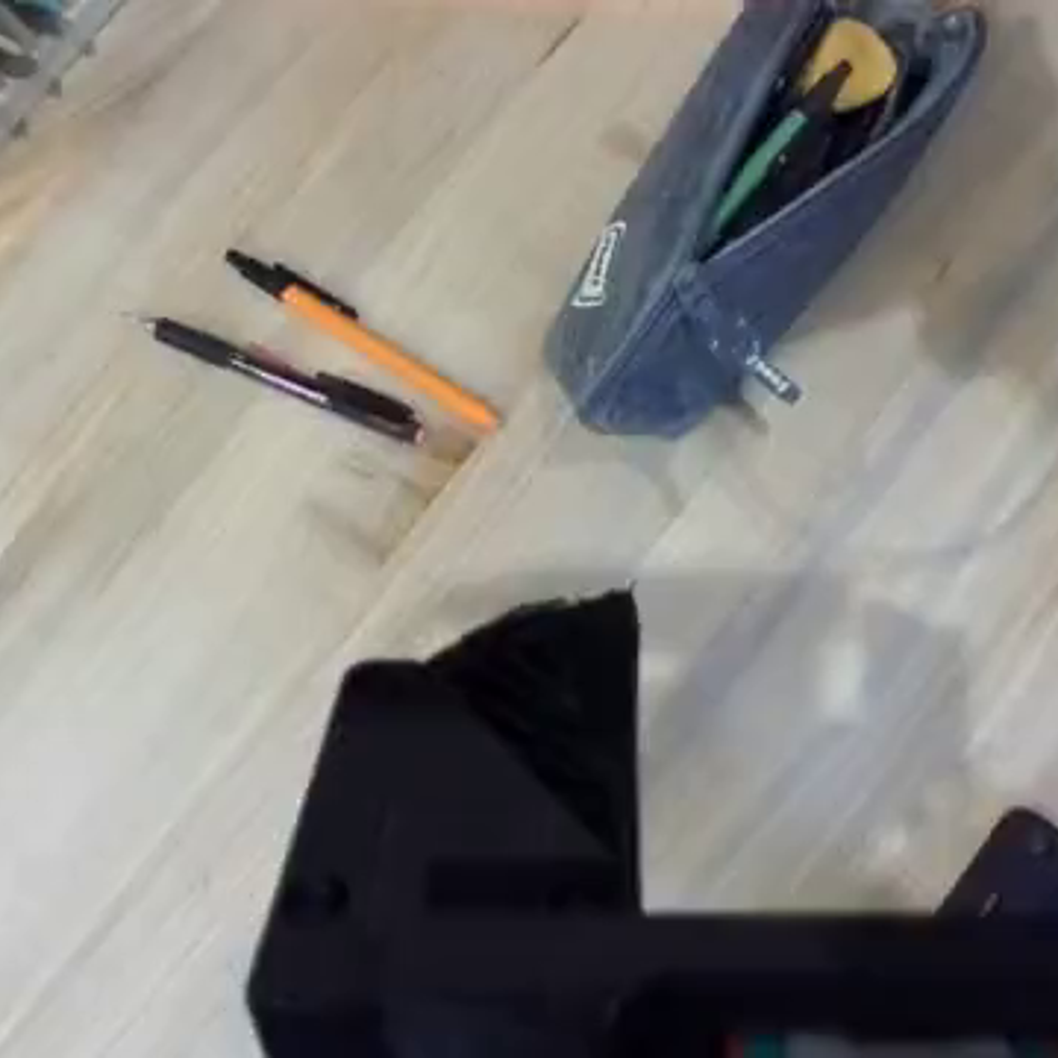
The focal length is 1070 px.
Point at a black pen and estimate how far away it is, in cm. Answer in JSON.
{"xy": [345, 398], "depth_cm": 48.0}
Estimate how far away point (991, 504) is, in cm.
48.8
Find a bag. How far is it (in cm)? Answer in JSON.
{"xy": [686, 307], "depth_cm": 40.2}
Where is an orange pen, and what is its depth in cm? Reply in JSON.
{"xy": [307, 298], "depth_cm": 48.2}
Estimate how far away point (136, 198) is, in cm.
49.4
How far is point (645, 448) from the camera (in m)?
0.487
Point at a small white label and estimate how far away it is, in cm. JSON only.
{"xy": [595, 283], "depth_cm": 44.6}
